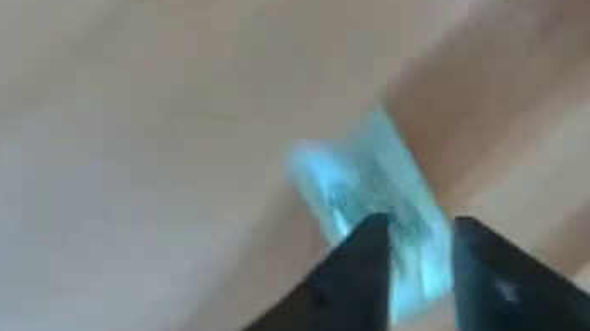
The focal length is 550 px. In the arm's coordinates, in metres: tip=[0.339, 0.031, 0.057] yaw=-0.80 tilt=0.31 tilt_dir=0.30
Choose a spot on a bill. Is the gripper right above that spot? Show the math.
Bill: pixel (374, 200)
Where the gripper would land: (385, 200)
Error right in the picture ≈ -0.004 m
Error up in the picture ≈ 0.000 m
Picture right, in the arm's axes = (cos(yaw), sin(yaw)) = (cos(-0.80), sin(-0.80)) = (0.697, -0.717)
Picture up, in the arm's axes = (-sin(yaw), cos(yaw)) = (0.717, 0.697)
Move = error right × picture right + error up × picture up = -0.004 × (0.697, -0.717) + 0.000 × (0.717, 0.697) = (-0.003, 0.003) m
Target = tip + move = (0.339, 0.031) + (-0.003, 0.003) = (0.336, 0.034) m
Distance to move = √((-0.003)² + 0.003²) = 0.004 m
Lined up (within 0.02 m)? 0.004 < 0.02, so yes
